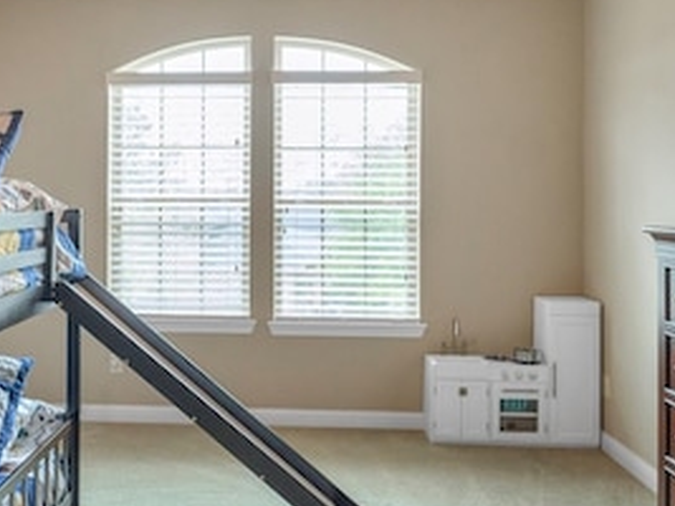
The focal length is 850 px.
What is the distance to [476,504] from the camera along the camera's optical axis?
372cm

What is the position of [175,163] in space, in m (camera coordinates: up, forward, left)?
(0.52, 4.99, 0.96)

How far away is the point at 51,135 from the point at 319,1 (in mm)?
1742

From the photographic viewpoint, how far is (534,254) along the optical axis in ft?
16.5

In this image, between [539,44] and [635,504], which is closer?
[635,504]

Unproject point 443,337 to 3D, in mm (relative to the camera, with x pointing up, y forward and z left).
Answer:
(-502, 5012, -604)

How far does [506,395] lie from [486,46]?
197cm

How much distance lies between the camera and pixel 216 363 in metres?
4.96

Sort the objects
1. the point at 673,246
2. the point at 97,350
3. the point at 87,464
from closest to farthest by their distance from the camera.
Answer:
the point at 673,246
the point at 87,464
the point at 97,350

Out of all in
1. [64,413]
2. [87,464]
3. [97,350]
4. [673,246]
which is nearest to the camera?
[673,246]

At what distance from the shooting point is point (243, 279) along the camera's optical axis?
498 centimetres

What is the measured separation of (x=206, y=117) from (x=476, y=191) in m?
1.63

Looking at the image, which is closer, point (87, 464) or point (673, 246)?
point (673, 246)

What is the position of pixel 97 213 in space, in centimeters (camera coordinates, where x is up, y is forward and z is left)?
(23, 495, 143)

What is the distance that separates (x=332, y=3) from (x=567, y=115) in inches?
58.2

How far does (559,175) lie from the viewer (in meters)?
5.04

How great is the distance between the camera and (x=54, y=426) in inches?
126

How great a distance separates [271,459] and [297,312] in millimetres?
1974

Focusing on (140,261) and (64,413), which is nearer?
(64,413)

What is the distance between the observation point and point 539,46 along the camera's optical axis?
5.02 meters

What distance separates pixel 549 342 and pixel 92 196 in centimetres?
273

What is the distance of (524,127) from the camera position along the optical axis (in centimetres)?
503

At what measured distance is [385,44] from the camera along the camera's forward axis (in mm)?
4984
